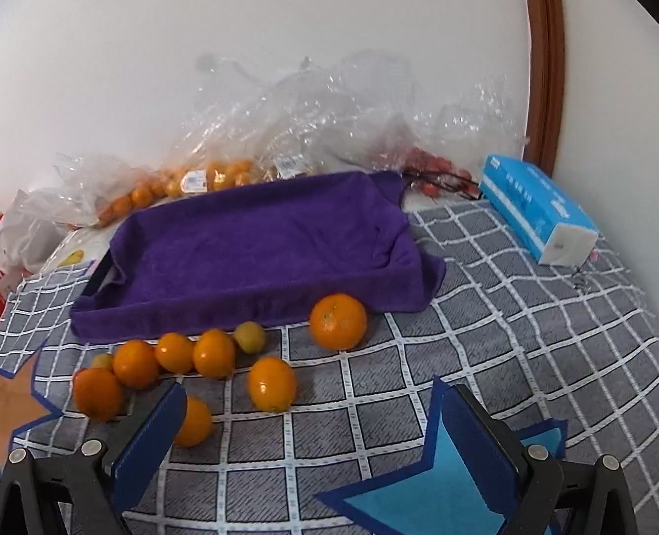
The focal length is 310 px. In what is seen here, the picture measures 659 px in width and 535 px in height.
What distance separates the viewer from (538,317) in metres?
0.212

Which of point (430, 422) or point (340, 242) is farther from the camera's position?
point (340, 242)

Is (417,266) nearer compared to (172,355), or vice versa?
(172,355)

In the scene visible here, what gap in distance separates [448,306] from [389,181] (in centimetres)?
21.9

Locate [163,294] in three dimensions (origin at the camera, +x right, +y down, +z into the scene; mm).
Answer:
(-166, 24, 274)

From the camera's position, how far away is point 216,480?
0.459ft

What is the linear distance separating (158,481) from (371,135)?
16.93 inches

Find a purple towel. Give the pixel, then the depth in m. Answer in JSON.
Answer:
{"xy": [259, 253], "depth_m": 0.313}

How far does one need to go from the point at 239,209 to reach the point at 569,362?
0.400m

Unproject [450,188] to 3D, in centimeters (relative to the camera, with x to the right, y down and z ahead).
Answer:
(16.8, -11.2, 39.3)

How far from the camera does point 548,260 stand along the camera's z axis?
10.34 inches

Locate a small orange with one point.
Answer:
(192, 421)

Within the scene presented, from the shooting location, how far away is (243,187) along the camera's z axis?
380 millimetres

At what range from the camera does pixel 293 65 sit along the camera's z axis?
1.425ft

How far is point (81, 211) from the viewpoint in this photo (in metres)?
0.368

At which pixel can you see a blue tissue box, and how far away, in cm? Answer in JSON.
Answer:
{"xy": [538, 209], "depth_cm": 26.0}

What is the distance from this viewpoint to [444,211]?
35.0 centimetres

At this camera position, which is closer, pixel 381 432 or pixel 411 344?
pixel 381 432

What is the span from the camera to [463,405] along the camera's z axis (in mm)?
89

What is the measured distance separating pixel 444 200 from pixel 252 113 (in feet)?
1.048
